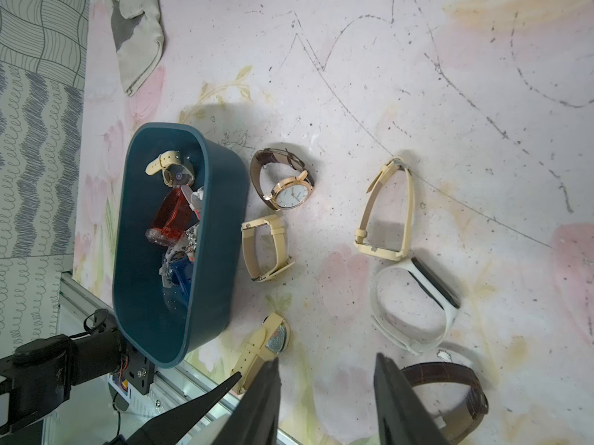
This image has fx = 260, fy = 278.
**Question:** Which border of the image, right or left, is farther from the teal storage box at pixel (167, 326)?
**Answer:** Right

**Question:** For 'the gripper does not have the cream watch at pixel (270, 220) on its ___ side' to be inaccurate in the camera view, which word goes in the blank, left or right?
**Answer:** Left

